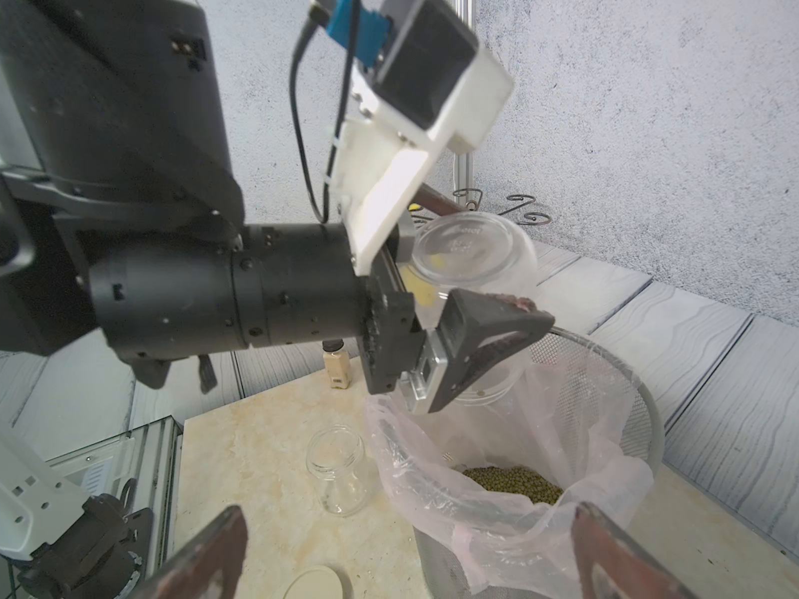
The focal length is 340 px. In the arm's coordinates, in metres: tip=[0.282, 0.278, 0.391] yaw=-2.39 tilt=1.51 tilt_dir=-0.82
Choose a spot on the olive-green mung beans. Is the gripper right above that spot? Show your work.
Olive-green mung beans: pixel (513, 481)
Going straight down, the gripper lands: below the picture
Offset right in the picture ≈ 0.113 m
Offset up in the picture ≈ 0.228 m
Picture right, in the arm's axes = (cos(yaw), sin(yaw)) = (cos(-2.39), sin(-2.39)) = (-0.731, -0.683)
Picture up, in the arm's axes = (-sin(yaw), cos(yaw)) = (0.683, -0.731)
Move = offset right × picture right + offset up × picture up = 0.113 × (-0.731, -0.683) + 0.228 × (0.683, -0.731) = (0.073, -0.244) m
Goal = tip + move = (0.282, 0.278) + (0.073, -0.244) = (0.355, 0.034) m
Distance to move = √(0.073² + (-0.244)²) = 0.255 m
Lined up (within 0.02 m)? 0.255 ≥ 0.02, so no
